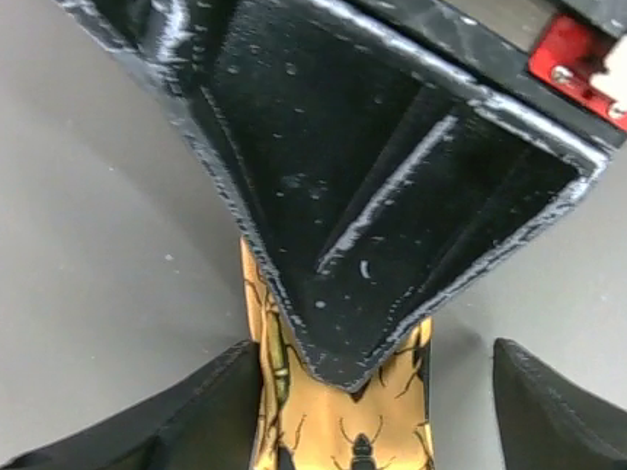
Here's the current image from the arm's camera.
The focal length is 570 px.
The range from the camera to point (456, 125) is 4 in.
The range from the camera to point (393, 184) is 4 in.
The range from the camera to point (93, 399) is 6 in.
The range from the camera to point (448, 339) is 6 in.
